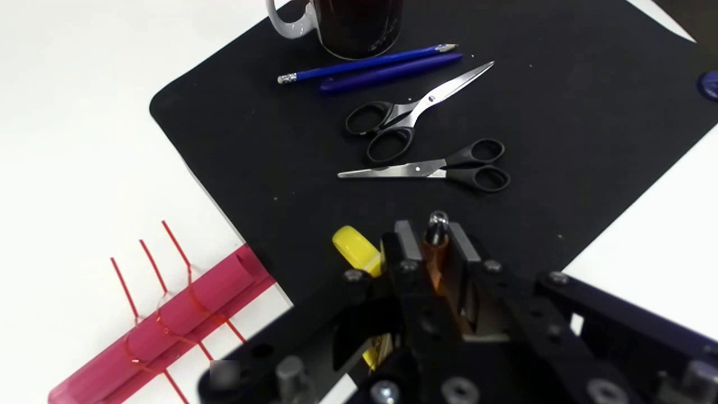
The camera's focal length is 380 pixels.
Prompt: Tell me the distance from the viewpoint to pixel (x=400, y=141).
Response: About 34.6 centimeters.

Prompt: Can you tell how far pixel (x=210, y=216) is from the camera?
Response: About 34.2 centimeters.

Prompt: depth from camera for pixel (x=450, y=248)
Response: About 15.2 centimeters.

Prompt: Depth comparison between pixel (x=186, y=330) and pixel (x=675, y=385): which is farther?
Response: Pixel (x=186, y=330).

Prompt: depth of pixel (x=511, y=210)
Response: About 32.4 centimeters.

